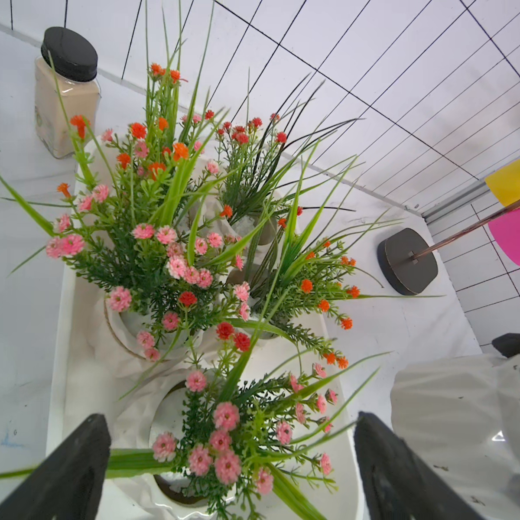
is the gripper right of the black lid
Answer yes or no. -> yes
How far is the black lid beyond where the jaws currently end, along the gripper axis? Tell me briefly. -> 22.5 cm.
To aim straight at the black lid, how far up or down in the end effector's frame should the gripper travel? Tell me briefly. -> Around 12.8 cm up, I think.
